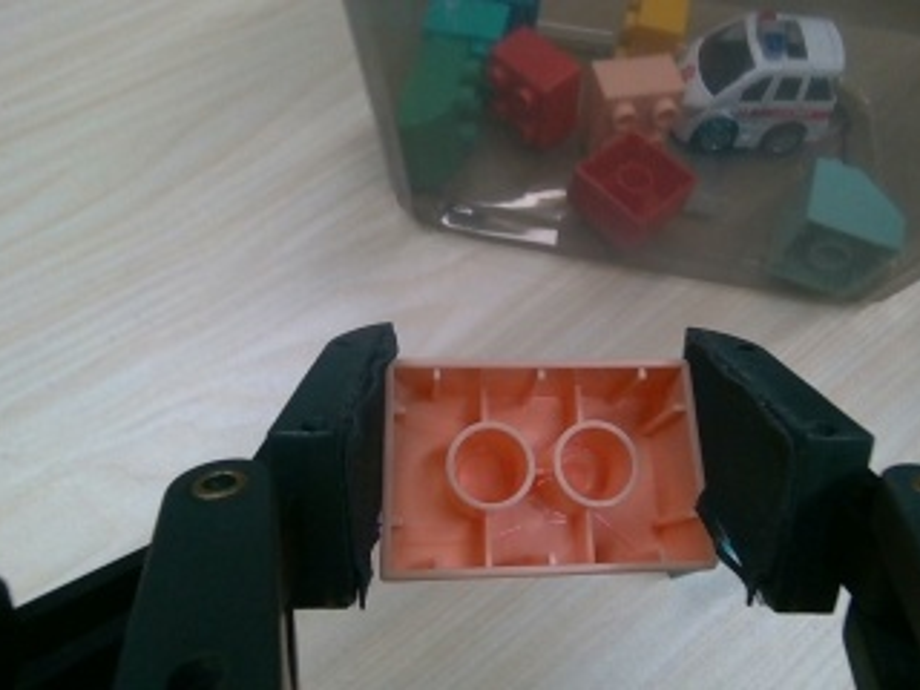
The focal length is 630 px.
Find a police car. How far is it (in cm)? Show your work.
Location: (763, 64)
Edge pixels: (684, 79), (834, 85)
Apparent span = √((834 − 684)² + (85 − 79)²) = 150 px
True span ≈ 3.3 cm
Depth = focal length × true span / apparent span = 630 × 3.3 / 150 = 13.9 cm
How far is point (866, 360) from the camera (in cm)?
22.5
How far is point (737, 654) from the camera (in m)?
0.181
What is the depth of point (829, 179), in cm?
17.2
